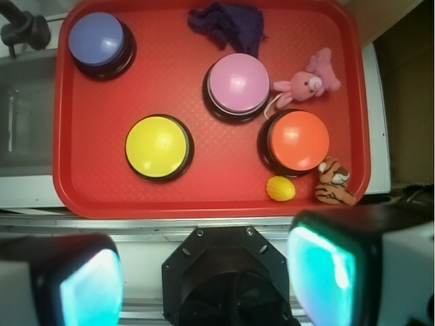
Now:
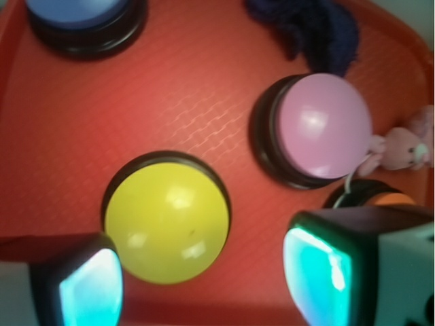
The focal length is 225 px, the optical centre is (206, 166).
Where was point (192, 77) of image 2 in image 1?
[165, 74]
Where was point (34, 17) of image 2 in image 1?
[79, 63]
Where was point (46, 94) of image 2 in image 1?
[93, 101]
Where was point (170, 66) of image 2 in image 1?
[153, 71]
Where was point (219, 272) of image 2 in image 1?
[200, 179]
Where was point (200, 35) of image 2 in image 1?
[166, 50]
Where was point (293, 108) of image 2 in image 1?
[216, 77]
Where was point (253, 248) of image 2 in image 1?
[217, 163]
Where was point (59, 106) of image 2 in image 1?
[101, 106]
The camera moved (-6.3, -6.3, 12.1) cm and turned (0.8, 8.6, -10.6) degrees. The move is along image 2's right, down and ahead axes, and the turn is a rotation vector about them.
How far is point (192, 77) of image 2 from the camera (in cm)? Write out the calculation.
Same point in image 1: (165, 74)
Lens distortion: small
Corrected for the turn = (165, 74) rotated by (-0.8, -8.6, 10.6) degrees = (148, 65)
Disparity in x = 148 - 192 = -44 px
Pixels from centre = 148 - 206 = -58 px
Depth = (focal length × move right - pixels from centre × move ahead) / disparity = (225 × (-6.3) - (-58) × 12.1) / (-44) = (-1417.5 - (-701.8)) / (-44) = -715.7 / (-44) = 16.3 cm
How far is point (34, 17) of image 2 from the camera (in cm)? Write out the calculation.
Same point in image 1: (79, 63)
Lens distortion: too large to triangulate
Depth ≈ 12.7 cm
